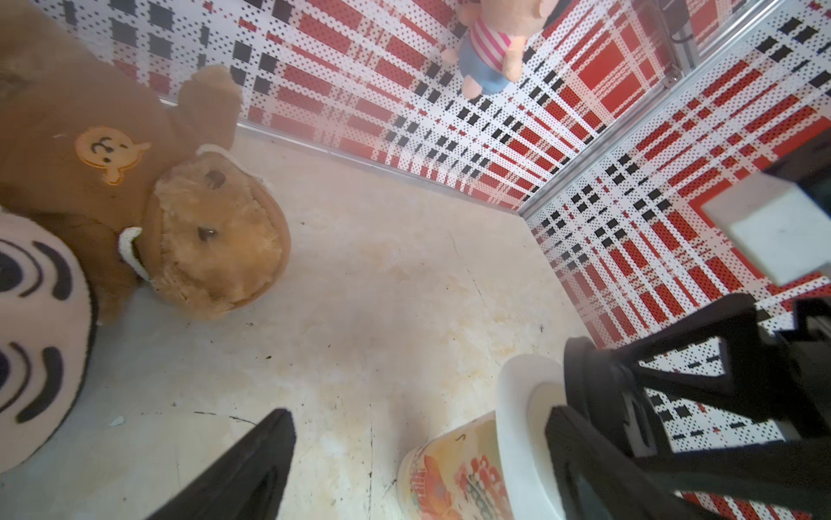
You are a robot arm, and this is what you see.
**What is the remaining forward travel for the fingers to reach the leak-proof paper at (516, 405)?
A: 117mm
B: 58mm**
B

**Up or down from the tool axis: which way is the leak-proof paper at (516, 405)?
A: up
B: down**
B

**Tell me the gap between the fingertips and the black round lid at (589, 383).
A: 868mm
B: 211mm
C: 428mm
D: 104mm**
D

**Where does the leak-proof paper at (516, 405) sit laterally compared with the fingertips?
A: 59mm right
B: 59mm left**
A

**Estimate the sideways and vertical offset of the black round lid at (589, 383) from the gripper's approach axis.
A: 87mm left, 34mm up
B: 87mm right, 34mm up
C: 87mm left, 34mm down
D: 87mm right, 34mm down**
D

